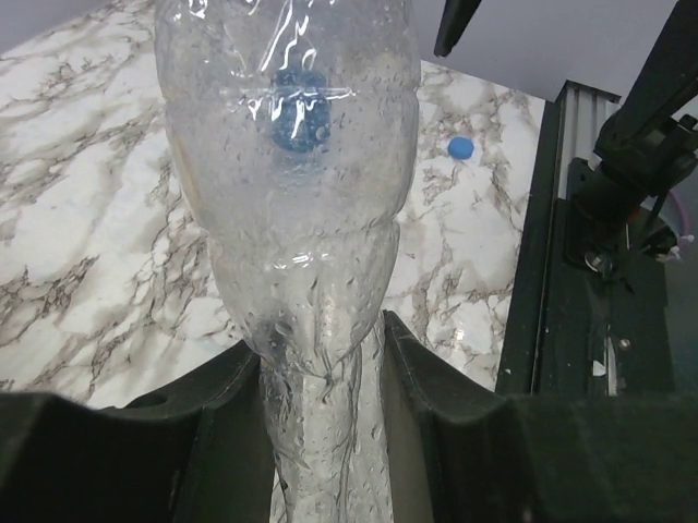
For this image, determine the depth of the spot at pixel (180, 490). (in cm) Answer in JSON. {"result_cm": 6.0}
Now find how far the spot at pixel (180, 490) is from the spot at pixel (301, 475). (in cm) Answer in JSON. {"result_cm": 3.0}
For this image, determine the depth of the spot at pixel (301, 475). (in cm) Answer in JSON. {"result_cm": 8.4}
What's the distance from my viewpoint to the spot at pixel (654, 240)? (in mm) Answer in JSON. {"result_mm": 503}
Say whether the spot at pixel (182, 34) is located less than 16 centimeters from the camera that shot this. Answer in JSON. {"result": true}
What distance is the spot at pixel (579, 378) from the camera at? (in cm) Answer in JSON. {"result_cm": 38.6}
